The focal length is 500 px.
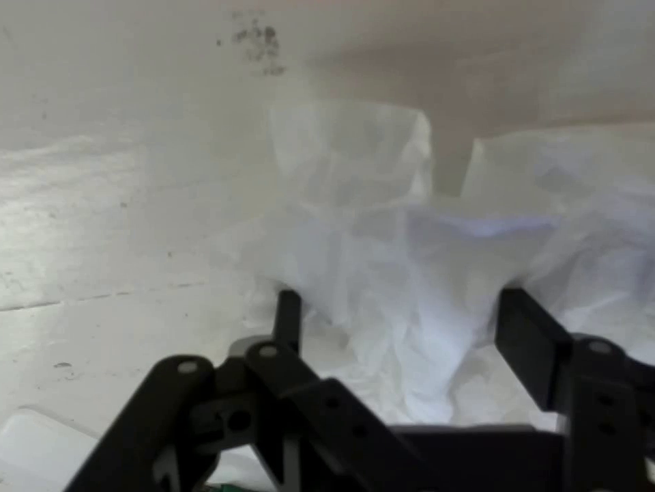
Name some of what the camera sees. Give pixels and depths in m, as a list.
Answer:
- table (41, 246): 0.153 m

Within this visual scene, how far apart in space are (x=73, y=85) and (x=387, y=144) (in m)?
0.081

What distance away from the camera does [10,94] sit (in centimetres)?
12.4

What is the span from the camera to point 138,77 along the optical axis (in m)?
0.123

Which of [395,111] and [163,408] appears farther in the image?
[395,111]

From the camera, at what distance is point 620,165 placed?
0.137 metres

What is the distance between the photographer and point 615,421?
90 millimetres

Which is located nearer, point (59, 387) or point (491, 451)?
point (491, 451)

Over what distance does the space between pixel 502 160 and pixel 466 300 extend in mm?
40

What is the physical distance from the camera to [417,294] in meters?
0.148

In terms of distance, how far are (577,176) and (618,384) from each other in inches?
2.37

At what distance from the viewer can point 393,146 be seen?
13.3 centimetres

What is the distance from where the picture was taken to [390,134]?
0.132m

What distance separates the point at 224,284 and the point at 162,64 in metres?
0.071

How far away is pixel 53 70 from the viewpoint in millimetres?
121

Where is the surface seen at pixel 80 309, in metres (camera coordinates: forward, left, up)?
(0.169, 0.085, -0.022)

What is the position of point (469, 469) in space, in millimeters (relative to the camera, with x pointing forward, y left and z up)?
(86, -24, -38)

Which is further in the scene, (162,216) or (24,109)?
(162,216)
